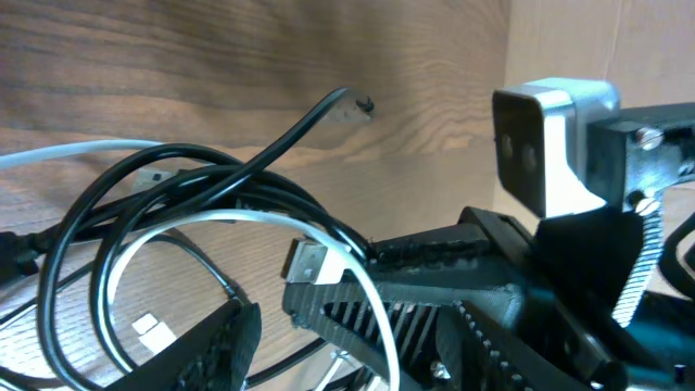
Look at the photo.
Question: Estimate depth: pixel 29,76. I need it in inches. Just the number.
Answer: 6.2

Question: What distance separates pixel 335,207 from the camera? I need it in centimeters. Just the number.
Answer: 34.2

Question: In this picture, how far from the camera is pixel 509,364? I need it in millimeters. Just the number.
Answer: 69

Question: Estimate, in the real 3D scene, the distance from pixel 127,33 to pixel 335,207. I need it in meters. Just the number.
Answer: 0.212

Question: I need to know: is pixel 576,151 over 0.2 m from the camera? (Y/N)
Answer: N

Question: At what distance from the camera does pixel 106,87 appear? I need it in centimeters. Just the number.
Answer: 18.1

